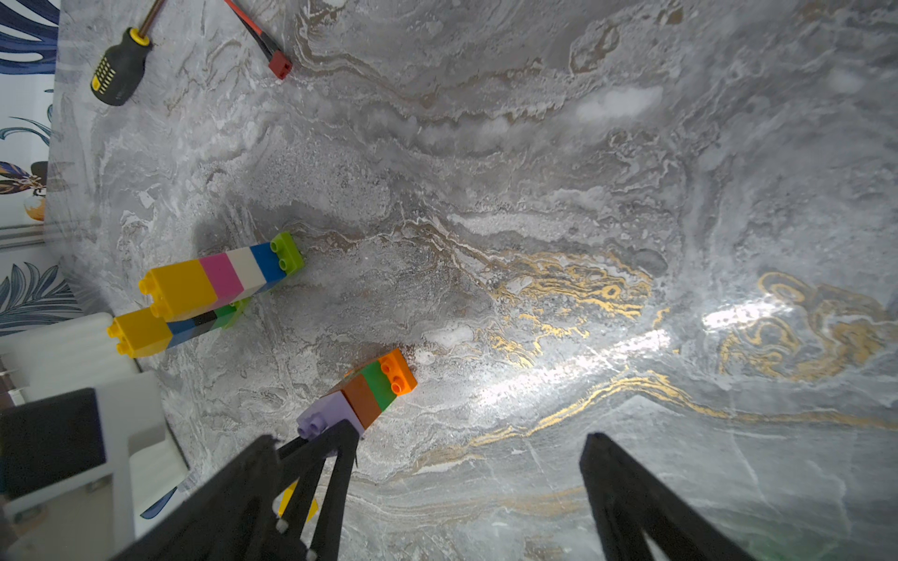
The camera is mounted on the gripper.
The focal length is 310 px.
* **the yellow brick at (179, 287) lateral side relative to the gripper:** left
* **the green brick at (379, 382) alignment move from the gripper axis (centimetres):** 4.3 left / 8.1 down
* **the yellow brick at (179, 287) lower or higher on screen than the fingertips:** higher
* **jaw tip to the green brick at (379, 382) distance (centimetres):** 14.4
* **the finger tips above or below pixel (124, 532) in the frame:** above
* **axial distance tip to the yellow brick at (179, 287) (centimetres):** 12.2
